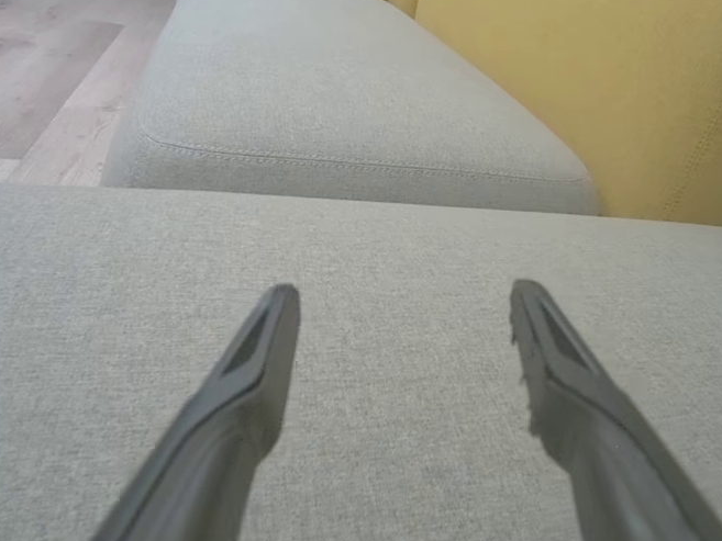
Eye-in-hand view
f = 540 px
camera range gap pixel 86,153 over pixel 254,359 (centimetres) = 107.3
distance pixel 254,359 to pixel 670,189 (centimetres) = 65.2
depth of pixel 228,108 (centimetres) = 55.1
d(pixel 263,393, pixel 62,166) (centimetres) = 118.6
pixel 86,153 / pixel 69,88 distance (centimetres) = 41.5
pixel 670,189 depth estimate (centimetres) = 60.3
